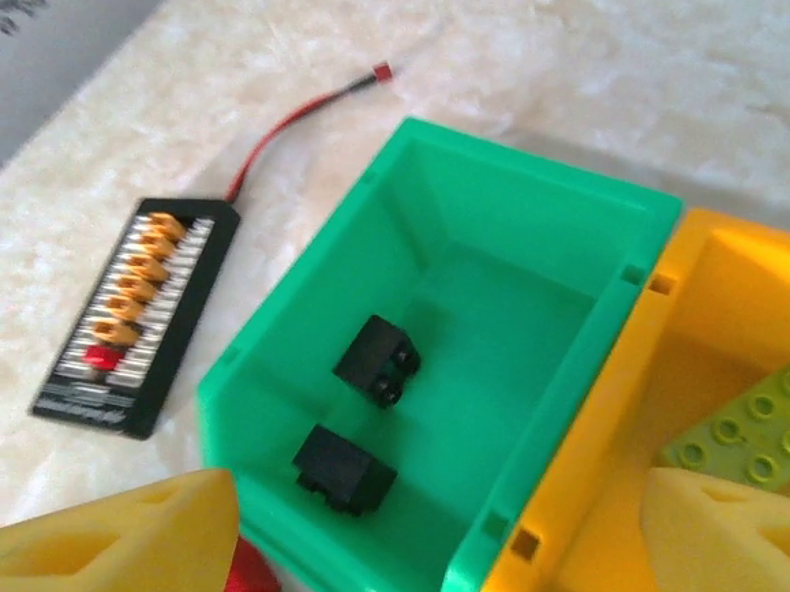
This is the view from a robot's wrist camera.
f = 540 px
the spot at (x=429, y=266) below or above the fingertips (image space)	above
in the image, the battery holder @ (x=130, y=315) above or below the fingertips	above
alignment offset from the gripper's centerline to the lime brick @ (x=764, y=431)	12 cm to the right; 6 cm down
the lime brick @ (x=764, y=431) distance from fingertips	16 cm
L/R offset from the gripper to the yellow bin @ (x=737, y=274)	10 cm to the right
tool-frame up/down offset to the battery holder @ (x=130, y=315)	7 cm down
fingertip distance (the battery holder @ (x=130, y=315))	26 cm
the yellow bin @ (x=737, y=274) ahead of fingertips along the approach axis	10 cm
